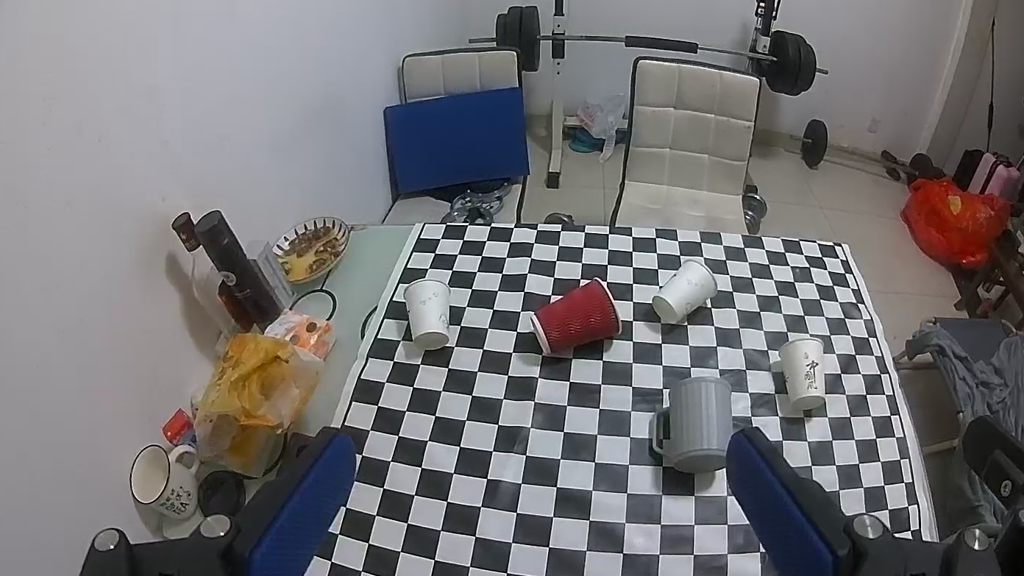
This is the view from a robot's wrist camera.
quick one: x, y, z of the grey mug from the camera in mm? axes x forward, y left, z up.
[497, -182, -159]
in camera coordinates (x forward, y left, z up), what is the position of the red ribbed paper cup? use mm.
[614, -59, -29]
